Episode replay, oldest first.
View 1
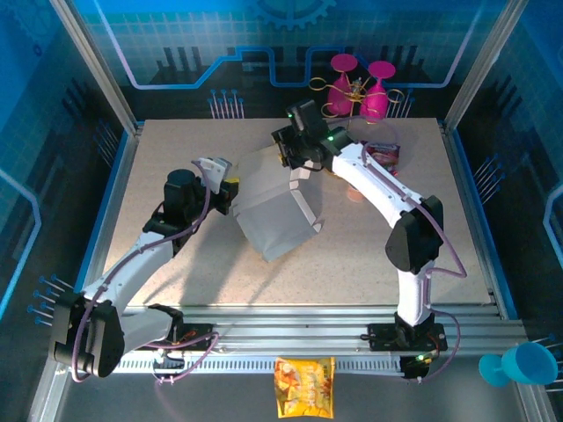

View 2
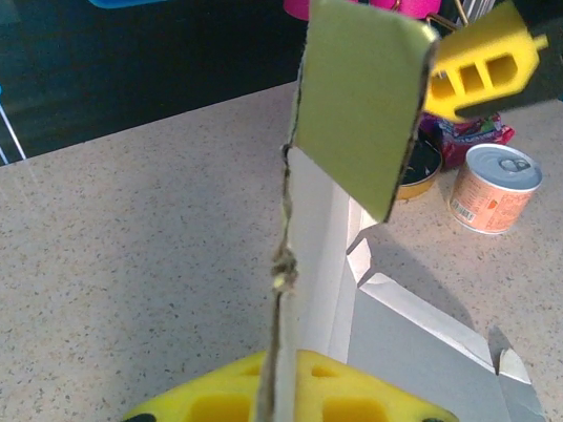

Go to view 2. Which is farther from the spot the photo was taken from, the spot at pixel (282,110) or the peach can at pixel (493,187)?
spot at pixel (282,110)

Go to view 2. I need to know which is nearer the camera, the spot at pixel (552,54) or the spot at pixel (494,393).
spot at pixel (552,54)

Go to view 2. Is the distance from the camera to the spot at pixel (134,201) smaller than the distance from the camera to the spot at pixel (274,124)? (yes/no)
yes

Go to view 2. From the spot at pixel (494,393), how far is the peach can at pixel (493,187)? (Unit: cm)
18.8

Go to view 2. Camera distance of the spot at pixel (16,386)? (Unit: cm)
28.8

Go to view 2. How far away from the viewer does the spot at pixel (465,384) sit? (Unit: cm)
30.5

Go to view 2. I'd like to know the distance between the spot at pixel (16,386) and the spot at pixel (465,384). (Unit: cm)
33.2

